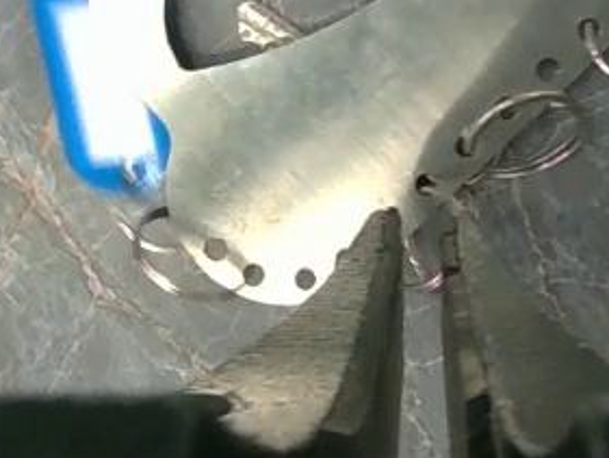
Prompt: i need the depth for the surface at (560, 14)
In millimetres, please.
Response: About 166 mm.

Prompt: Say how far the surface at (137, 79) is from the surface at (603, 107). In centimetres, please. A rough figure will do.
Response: That's roughly 9 cm.

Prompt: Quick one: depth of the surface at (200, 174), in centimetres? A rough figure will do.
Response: Approximately 18 cm.

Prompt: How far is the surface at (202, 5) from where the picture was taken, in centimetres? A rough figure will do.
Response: 18 cm, roughly.

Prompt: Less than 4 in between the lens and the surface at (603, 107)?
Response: No.

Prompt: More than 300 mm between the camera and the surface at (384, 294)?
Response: No.

